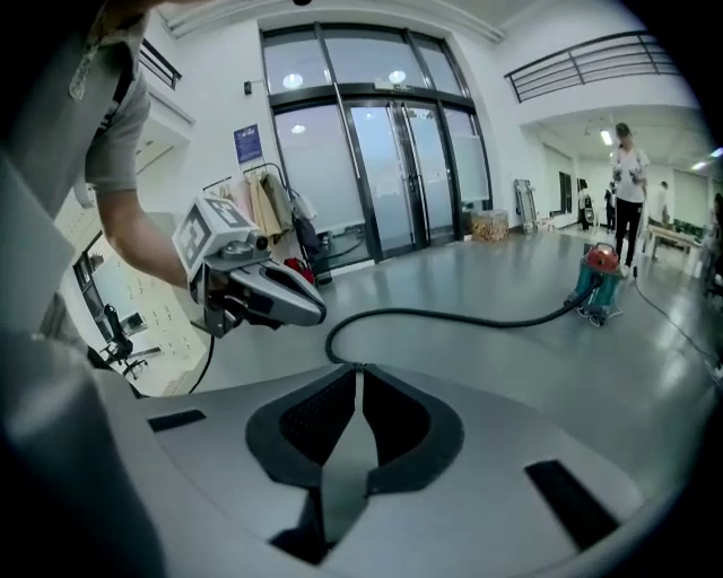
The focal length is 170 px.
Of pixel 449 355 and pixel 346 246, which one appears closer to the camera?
pixel 449 355

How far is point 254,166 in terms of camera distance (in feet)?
5.838

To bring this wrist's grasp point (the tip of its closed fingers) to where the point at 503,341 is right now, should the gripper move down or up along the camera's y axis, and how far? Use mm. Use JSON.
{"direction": "down", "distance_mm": 267}

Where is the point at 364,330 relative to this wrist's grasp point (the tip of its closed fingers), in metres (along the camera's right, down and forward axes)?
(0.074, 0.274, 1.093)

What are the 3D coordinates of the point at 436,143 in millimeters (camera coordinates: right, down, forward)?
(1388, -2379, 2292)

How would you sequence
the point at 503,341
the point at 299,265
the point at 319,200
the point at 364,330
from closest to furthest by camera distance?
the point at 503,341 → the point at 364,330 → the point at 299,265 → the point at 319,200

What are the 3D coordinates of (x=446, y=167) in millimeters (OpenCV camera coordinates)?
(1594, -2020, 2455)

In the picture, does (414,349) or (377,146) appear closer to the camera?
(414,349)

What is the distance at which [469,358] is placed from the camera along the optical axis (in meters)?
0.747

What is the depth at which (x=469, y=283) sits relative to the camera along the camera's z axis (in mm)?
1443

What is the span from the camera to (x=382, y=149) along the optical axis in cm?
220.6

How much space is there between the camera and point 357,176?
7.419ft

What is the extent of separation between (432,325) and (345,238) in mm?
1859

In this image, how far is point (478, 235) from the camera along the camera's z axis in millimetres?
2675

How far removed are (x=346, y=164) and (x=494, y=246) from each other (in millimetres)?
2578

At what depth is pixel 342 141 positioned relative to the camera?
2.074 meters

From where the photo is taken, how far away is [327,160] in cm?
212.3

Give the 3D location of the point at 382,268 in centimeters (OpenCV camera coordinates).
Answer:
(38.7, -22.4, 239.9)

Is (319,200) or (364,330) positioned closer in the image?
(364,330)

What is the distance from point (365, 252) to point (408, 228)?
0.819 metres

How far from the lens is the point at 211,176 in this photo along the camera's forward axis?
65.31 inches

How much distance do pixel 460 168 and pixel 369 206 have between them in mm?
1955

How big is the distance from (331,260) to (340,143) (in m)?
1.734

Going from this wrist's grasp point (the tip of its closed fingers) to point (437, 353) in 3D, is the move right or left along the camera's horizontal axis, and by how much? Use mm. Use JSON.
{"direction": "right", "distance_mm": 452}

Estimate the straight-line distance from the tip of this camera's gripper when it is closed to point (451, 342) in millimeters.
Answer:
999

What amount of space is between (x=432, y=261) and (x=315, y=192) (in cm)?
186.9

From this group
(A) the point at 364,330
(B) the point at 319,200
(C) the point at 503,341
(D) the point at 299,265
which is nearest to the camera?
(C) the point at 503,341
